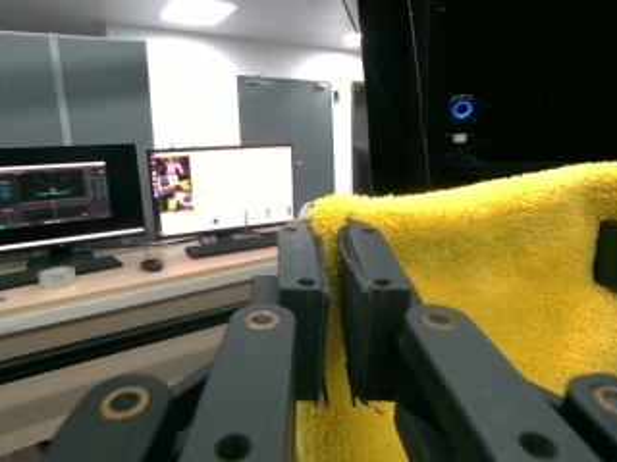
Q: Guess how far pixel 562,362 is from the lens. In m, please.
A: Around 0.16 meters.
Q: Guess how far pixel 251,337 is from the lens. In m, please.
A: Around 0.07 meters.
Q: Guess how far pixel 203,189 is from the lens. In m, please.
A: Around 1.66 meters.
Q: Guess how far pixel 276,52 is from the lens. In m, please.
A: Around 4.63 meters.
Q: Guess how far pixel 18,79 is from the lens. In m, please.
A: Around 1.49 meters.
